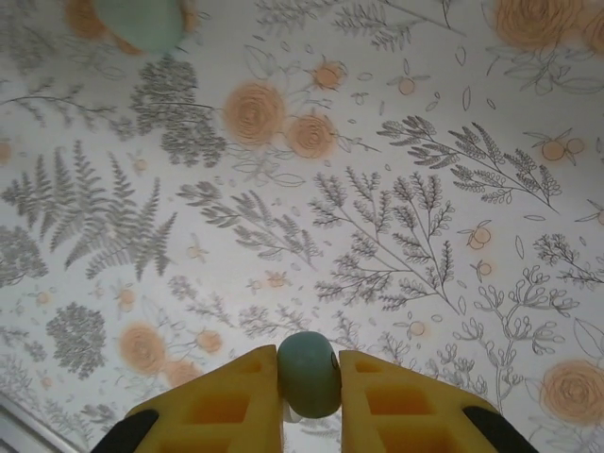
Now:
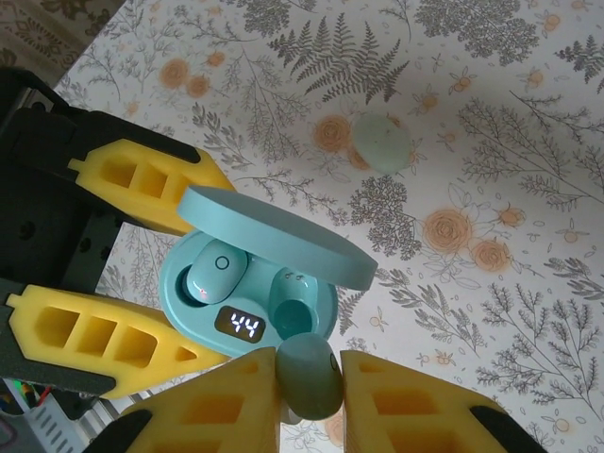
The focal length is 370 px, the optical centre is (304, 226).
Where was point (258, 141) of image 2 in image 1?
[3, 46]
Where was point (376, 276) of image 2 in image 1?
[182, 197]
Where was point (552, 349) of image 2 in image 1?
[398, 242]
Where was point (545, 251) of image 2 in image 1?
[376, 114]
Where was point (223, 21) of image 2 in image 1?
out of view
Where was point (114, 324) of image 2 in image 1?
out of view
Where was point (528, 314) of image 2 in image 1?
[366, 204]
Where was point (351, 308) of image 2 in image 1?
[163, 242]
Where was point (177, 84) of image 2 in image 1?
out of view
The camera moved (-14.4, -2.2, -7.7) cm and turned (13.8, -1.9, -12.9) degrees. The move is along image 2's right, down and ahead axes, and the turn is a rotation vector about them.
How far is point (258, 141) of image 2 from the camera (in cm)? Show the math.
In image 1: (3, 46)
Lens distortion: small
Without the rotation = (3, 46) rotated by (-13.8, 1.9, 12.9) degrees = (83, 96)
Parallax in x = 83 - 258 = -175 px
Pixels from centre = 83 - 304 = -221 px
Depth = (focal length * move right - pixels from centre * move ahead) / parallax = (370 * (-14.4) - (-221) * (-7.7)) / (-175) = (-5328 - 1701.7) / (-175) = -7029.7 / (-175) = 40.2 cm
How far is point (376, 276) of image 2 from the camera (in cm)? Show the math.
In image 1: (182, 197)
Lens distortion: small
Without the rotation = (182, 197) rotated by (-13.8, 1.9, 12.9) degrees = (195, 261)
Parallax in x = 195 - 376 = -181 px
Pixels from centre = 195 - 304 = -109 px
Depth = (focal length * move right - pixels from centre * move ahead) / parallax = (370 * (-14.4) - (-109) * (-7.7)) / (-181) = (-5328 - 839.3) / (-181) = -6167.3 / (-181) = 34.1 cm
